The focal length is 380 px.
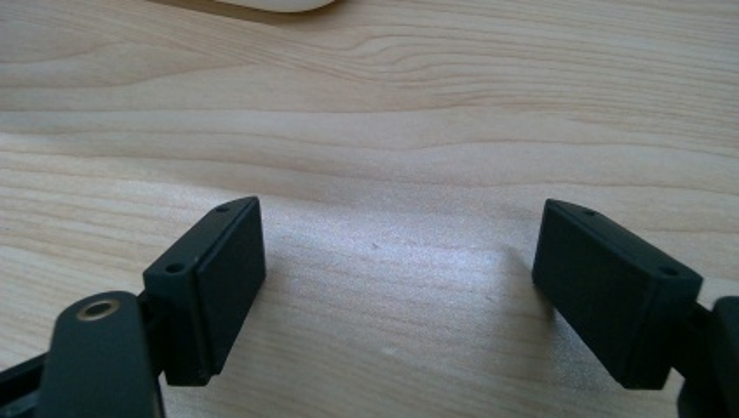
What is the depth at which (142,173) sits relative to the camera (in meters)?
0.116

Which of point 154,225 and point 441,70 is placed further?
point 441,70

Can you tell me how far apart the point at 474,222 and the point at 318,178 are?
1.90 inches

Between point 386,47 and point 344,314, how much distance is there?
0.101 m

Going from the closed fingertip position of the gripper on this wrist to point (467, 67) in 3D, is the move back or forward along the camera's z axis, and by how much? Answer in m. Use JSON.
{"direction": "forward", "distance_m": 0.027}

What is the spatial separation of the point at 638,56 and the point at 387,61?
0.095m

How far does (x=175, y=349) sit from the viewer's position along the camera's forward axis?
64 mm

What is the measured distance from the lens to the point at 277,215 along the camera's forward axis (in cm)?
11.0

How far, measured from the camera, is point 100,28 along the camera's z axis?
0.487ft

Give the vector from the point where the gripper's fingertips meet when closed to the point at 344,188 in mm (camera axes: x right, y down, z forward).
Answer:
(-16, -12, 1)

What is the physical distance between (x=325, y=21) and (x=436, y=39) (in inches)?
1.76

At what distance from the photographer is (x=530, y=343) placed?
93 mm

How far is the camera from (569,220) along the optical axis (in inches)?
3.03

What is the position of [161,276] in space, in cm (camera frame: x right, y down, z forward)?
(-3.4, 1.1, 6.1)

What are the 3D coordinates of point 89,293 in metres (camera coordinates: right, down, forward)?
(-0.073, 0.022, 0.099)

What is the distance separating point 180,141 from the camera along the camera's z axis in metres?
0.122

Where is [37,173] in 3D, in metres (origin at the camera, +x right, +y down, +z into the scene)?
(-0.103, -0.011, 0.116)

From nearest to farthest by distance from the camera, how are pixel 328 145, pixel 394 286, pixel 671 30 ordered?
pixel 394 286 → pixel 328 145 → pixel 671 30

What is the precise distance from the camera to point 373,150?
4.75 inches

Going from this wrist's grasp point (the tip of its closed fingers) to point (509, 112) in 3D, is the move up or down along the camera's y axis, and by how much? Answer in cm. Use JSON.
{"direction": "up", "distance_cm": 3.9}

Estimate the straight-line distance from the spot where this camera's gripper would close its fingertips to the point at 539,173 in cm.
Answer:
4.7

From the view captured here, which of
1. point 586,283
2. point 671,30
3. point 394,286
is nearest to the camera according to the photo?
point 586,283

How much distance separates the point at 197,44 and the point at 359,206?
0.094m

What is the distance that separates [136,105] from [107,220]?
4.4 cm

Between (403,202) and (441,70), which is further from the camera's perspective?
(441,70)

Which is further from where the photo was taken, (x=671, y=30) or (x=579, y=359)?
(x=671, y=30)

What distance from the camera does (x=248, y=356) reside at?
3.60 inches
